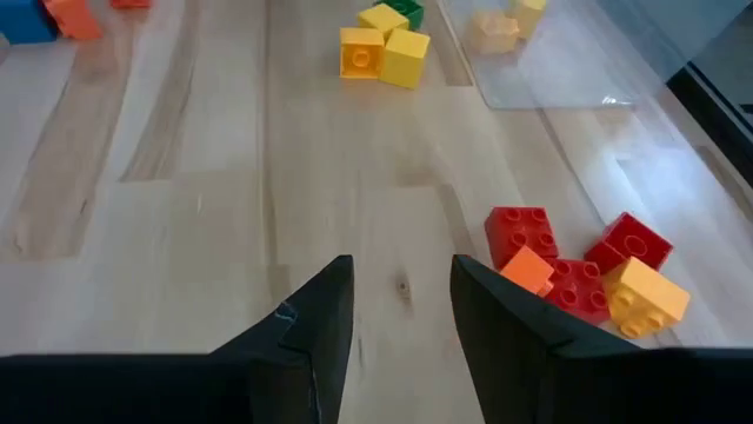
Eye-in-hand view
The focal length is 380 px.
The yellow block at (650, 300) is not as close as the orange block at (526, 270) to which side edge of the photo, right or left?
[A] left
[B] right
A
If this photo were printed on thin paper and held up to a light, would the yellow cube at (406, 48) look to the right or left of the yellow block at (650, 300) when seen from the back?
[A] right
[B] left
A
A rangefinder aimed at the yellow cube at (406, 48) accidentally measured the orange block at (526, 270) instead. Is the resulting reading for the yellow cube at (406, 48) too low or too high?
[A] too low
[B] too high
A
The arm must reach the orange block at (526, 270), starting from the yellow cube at (406, 48); which direction across the image is that, right or left?
[A] left
[B] right
B
If the photo is cropped starting at the lower edge, would the red studded block at (515, 225) be removed before the yellow cube at (406, 48)?
[A] yes
[B] no
A
